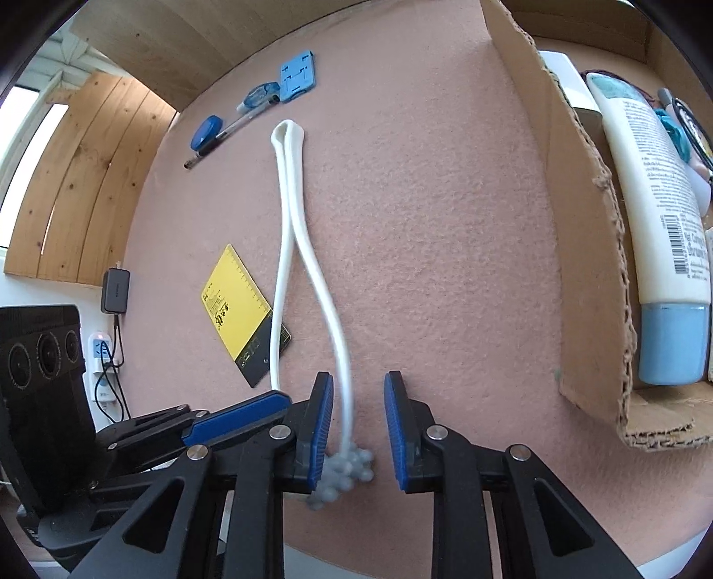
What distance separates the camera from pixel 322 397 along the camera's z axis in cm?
9.5

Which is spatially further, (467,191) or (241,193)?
(241,193)

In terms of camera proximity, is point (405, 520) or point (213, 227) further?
point (213, 227)

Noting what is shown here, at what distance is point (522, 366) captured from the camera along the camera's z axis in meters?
0.101

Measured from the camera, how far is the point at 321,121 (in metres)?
0.169

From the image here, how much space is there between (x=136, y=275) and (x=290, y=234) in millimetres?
307

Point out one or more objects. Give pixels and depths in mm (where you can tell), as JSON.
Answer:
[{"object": "lotion tube", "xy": [655, 200]}, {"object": "beads", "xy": [343, 472], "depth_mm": 114}]

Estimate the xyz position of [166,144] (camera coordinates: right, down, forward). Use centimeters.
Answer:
(-35.2, -30.0, 34.7)

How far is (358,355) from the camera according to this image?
134mm

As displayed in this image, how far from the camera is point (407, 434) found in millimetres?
76

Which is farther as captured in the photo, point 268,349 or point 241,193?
point 241,193

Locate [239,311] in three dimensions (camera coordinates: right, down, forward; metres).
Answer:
(-0.078, 0.002, 0.171)

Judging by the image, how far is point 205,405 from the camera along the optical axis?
185 mm

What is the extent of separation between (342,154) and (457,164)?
0.239 ft

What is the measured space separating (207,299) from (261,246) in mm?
66

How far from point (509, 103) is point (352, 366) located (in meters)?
0.177

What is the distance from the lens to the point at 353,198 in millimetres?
147

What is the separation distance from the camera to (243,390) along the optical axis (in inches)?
6.56
